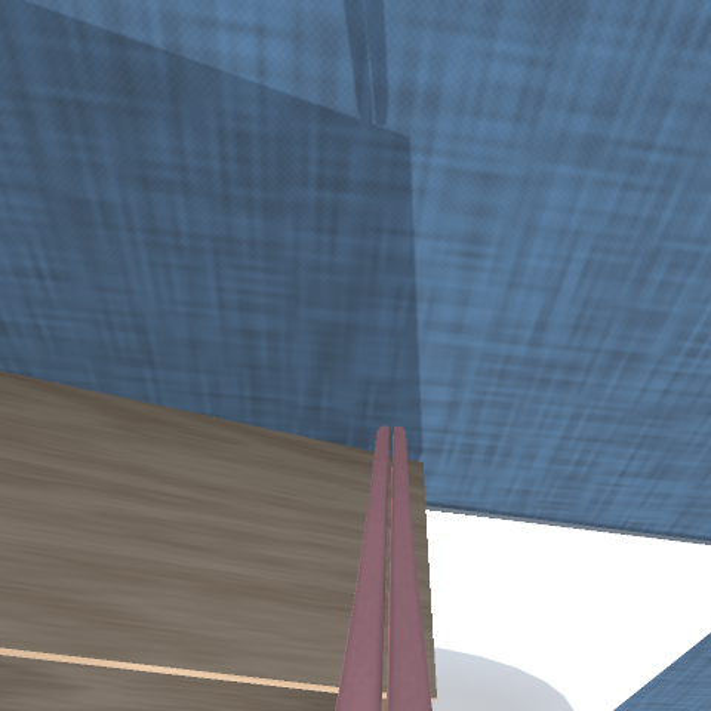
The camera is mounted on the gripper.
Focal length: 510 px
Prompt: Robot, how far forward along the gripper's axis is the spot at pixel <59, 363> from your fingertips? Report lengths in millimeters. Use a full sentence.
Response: The approach depth from the fingertips to the spot at pixel <59, 363> is about 33 millimetres.

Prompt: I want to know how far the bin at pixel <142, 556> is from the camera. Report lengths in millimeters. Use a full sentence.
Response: Measured from the camera, the bin is 105 millimetres away.

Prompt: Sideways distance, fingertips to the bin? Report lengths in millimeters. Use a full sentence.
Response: Measured left/right from the fingertips, the bin sits 52 millimetres to the left.

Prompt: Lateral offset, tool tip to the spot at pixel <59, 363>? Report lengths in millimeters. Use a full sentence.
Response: The lateral move that lines the hand up with the spot at pixel <59, 363> is 85 millimetres to the left.

